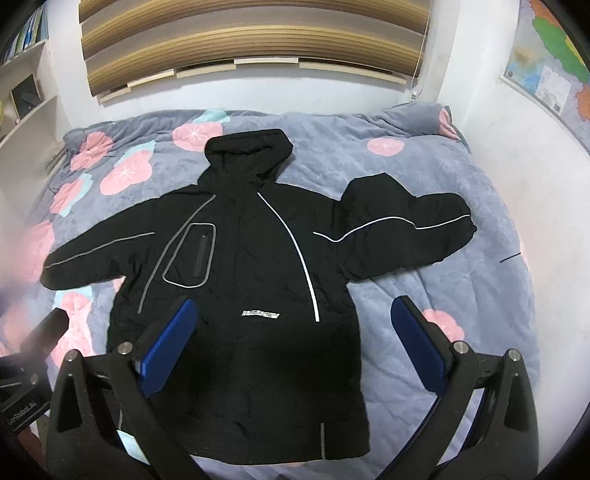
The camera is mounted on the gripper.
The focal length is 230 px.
The distance from the surface at (158, 62) to the flowery bed located at (461, 295) is 48.3 inches.
The flowery bed located at (461, 295) appears at a camera distance of 15.7 inches.
The picture puts the black jacket located at (240, 295) at a depth of 17.5 inches.
From the lens, the surface at (245, 100) is about 31.6 inches away.
Comparing how far the surface at (361, 215) and the surface at (244, 164) are from the camera, the nearer is the surface at (361, 215).
The surface at (158, 62) sits 22.3 inches from the camera.
